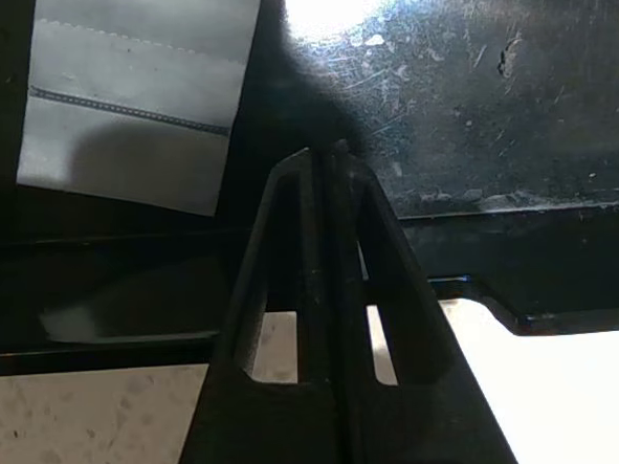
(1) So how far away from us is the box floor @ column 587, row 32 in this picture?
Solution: 14.3 cm
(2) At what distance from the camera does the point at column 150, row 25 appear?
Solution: 13.3 cm
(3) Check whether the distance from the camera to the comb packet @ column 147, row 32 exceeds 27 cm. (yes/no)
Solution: no
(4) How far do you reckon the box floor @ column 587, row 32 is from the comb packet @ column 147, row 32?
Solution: 9.0 cm
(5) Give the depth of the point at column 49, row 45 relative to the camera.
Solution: 13.1 cm
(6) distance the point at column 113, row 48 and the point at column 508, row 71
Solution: 8.1 cm
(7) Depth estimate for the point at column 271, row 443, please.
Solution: 7.4 cm
